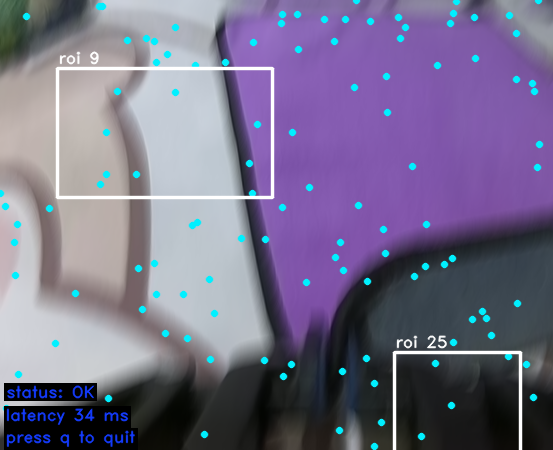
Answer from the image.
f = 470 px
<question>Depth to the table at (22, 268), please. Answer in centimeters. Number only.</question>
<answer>21.4</answer>
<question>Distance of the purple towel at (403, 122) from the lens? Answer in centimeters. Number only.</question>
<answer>29.2</answer>
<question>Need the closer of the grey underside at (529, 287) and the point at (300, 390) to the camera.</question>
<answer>point at (300, 390)</answer>
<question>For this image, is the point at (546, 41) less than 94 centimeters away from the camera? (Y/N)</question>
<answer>Y.</answer>
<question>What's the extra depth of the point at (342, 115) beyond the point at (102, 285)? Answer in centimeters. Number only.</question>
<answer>7.8</answer>
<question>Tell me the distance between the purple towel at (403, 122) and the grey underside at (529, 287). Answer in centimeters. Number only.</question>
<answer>15.1</answer>
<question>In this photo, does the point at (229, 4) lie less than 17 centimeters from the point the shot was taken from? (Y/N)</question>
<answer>N.</answer>
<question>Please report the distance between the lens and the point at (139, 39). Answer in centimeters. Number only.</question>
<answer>34.1</answer>
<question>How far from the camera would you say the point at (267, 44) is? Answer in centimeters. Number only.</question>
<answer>33.5</answer>
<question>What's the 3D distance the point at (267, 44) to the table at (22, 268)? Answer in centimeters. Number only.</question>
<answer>23.1</answer>
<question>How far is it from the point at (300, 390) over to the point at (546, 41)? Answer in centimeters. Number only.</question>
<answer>47.7</answer>
